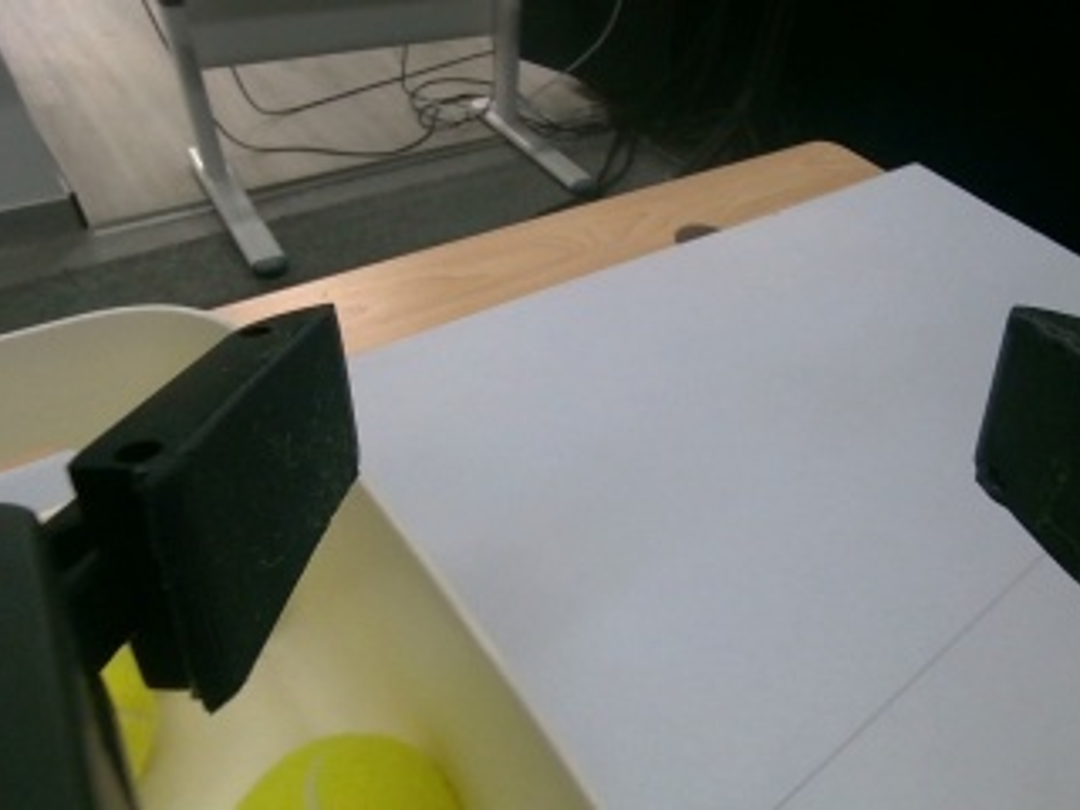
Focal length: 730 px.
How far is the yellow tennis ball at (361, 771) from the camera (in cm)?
19.5
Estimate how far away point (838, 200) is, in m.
0.61
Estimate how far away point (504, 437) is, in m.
0.37
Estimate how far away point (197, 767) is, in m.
0.24
